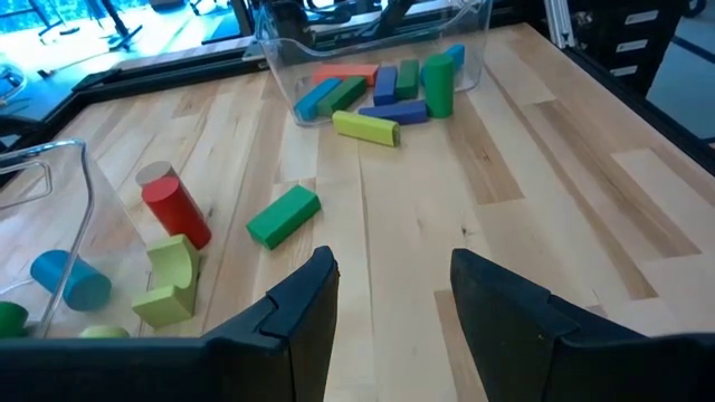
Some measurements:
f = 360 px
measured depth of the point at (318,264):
0.09 m
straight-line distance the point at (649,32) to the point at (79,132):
0.87 m
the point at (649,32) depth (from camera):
0.55 m
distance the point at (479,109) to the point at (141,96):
0.53 m
